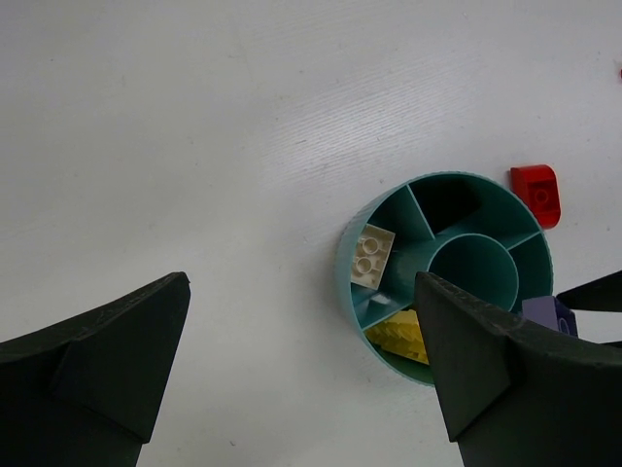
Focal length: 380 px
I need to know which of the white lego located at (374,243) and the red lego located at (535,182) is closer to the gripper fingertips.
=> Go with the white lego.
